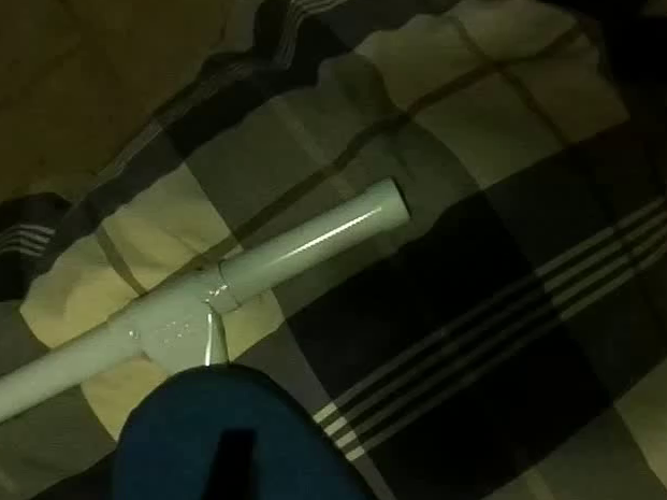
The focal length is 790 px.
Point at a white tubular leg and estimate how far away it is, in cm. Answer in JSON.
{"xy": [171, 314], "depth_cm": 50.0}
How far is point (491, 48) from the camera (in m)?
0.536
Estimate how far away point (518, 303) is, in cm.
48.1
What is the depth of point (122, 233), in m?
0.537
